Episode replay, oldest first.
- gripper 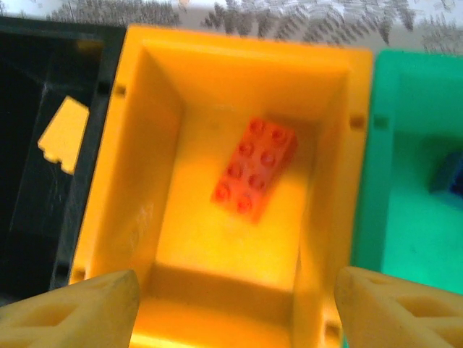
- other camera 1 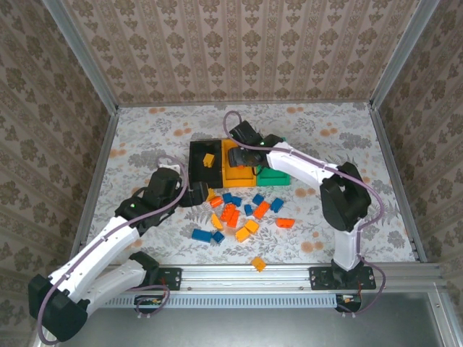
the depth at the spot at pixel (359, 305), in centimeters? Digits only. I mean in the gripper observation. 7.8
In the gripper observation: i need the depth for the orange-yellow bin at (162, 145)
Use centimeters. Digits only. 18.3
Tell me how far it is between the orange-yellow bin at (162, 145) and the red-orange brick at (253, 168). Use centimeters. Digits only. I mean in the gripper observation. 6.0
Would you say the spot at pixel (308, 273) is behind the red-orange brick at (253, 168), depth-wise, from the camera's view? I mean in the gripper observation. Nope.
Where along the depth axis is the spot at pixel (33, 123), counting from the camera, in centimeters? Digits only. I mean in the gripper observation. 22.4
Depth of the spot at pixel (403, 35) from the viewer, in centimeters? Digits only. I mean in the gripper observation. 20.4
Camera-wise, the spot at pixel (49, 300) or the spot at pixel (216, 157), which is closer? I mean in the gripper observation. spot at pixel (49, 300)
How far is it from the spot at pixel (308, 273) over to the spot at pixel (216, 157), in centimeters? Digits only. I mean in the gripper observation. 10.0
